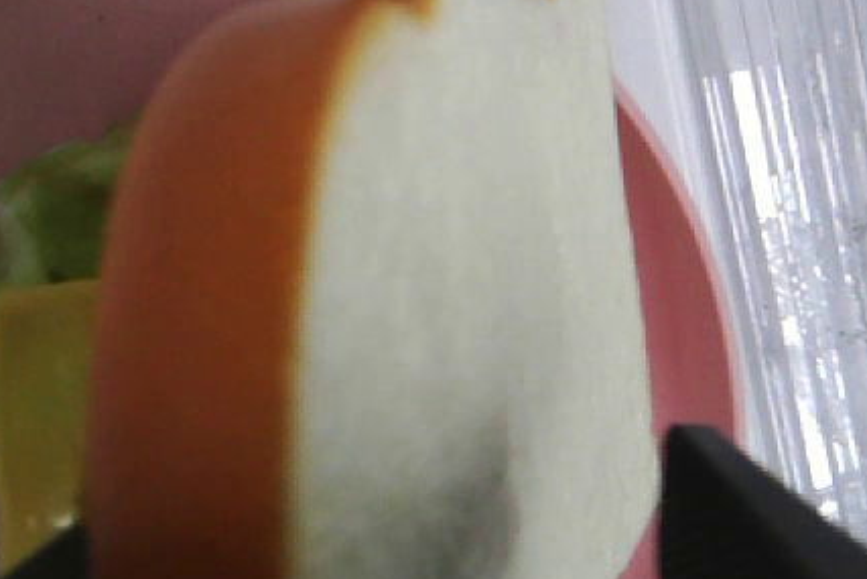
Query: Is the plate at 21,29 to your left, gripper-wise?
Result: yep
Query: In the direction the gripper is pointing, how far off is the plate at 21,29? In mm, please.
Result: In the gripper's forward direction, the gap from the tips to the plate at 21,29 measures 68 millimeters.
